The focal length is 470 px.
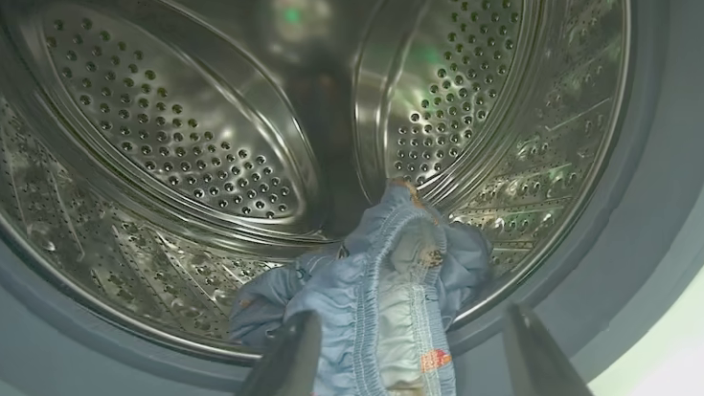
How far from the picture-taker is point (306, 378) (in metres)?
0.089

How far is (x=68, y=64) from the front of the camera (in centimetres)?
48.0

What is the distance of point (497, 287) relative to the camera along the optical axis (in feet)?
0.966

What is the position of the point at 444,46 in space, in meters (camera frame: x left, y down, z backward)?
(-0.096, -0.154, -0.495)

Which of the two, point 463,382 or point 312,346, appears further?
point 463,382

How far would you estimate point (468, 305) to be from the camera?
11.85 inches

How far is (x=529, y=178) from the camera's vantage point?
18.47 inches

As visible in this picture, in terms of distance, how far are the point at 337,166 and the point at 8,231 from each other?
1.091ft

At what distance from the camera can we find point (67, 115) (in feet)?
1.624

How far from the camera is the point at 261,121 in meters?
0.505

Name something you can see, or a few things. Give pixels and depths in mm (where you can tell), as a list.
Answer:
- clothes (387, 284)
- steel drum (175, 122): 508 mm

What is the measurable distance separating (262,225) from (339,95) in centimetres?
17.1

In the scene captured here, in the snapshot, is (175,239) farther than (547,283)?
Yes

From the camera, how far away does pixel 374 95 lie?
50.1 cm

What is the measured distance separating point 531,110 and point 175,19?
35.1cm

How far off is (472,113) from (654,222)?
1.143ft

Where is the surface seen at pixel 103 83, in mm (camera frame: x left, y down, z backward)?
(228, -104, -490)

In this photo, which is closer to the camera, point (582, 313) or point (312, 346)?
point (312, 346)
